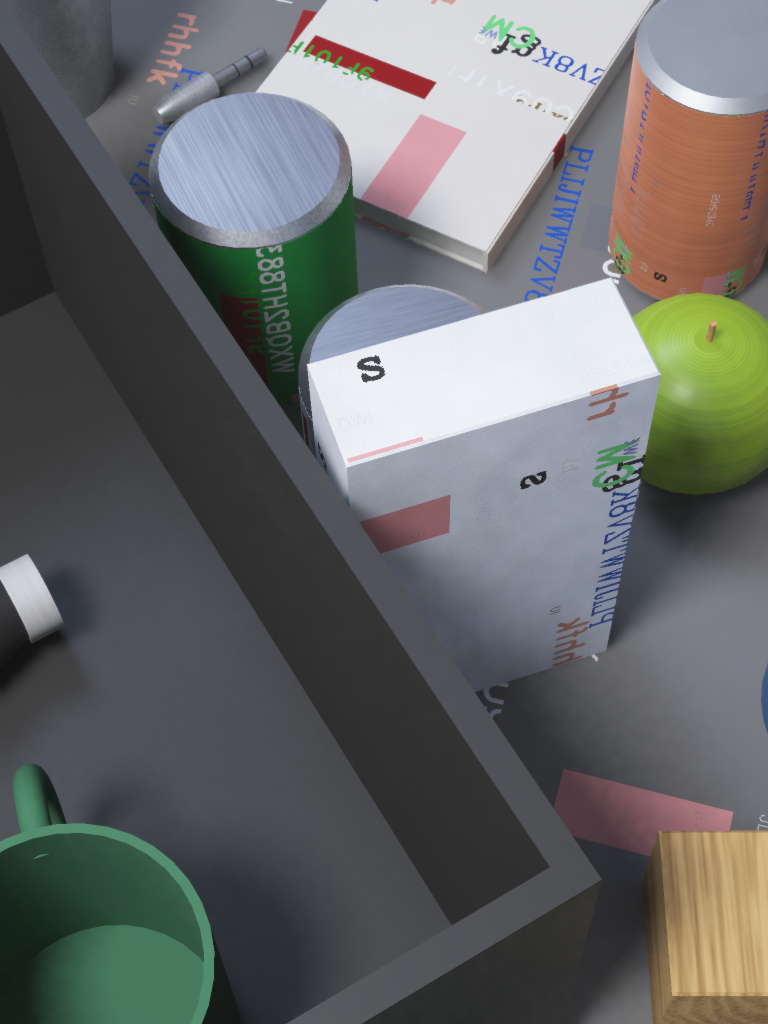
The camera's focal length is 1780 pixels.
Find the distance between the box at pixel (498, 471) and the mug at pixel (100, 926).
Close to 218 millimeters.
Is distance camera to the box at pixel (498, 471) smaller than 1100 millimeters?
Yes.
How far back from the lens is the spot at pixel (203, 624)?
It's about 672 millimeters away.
